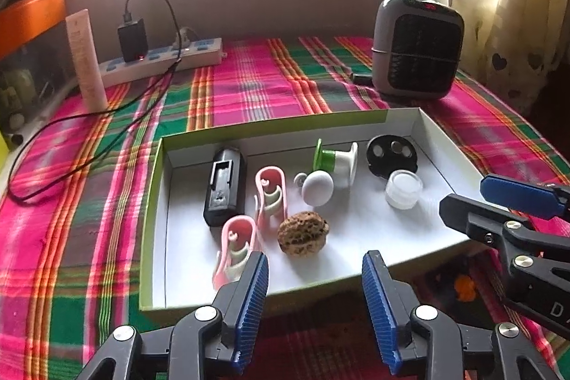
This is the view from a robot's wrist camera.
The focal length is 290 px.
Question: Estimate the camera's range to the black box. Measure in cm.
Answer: The camera is 18.7 centimeters from the black box.

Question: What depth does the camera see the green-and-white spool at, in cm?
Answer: Depth: 21.1 centimeters.

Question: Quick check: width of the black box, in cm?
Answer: The black box: about 2.6 centimeters.

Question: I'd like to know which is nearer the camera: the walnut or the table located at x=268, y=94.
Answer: Pretty sure it's the walnut.

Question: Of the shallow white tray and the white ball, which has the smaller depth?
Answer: The shallow white tray is closest.

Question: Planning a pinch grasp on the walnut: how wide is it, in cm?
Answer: Roughly 3.0 centimeters.

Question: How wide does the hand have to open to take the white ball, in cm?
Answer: Just about 2.4 centimeters.

